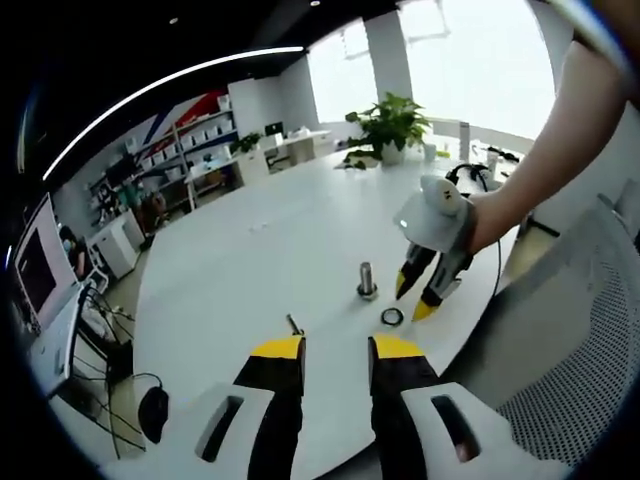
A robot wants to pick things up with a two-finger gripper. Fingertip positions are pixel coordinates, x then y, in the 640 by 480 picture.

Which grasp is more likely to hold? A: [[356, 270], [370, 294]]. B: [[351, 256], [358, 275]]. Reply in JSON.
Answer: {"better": "A", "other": "misses"}

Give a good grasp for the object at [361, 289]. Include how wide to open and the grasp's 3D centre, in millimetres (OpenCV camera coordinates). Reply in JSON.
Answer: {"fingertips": [[353, 283], [378, 276]], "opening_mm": 41, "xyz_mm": [52, 58, 328]}

